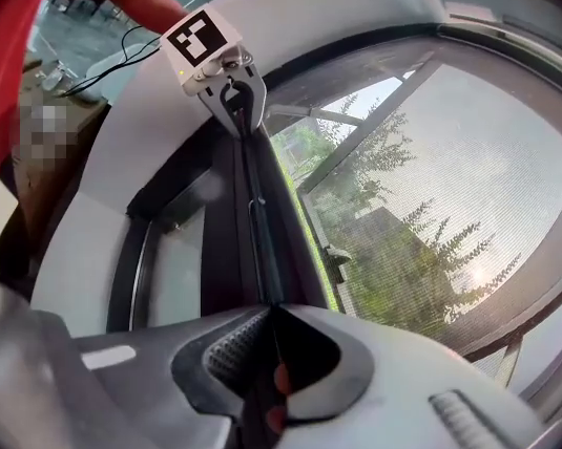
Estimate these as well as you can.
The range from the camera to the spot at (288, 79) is 0.321 meters.
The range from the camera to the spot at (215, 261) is 0.152 meters.
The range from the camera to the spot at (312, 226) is 0.551 meters.
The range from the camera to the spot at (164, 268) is 0.610 meters.
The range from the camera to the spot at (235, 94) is 0.350 meters.
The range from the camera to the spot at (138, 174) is 0.440 meters.
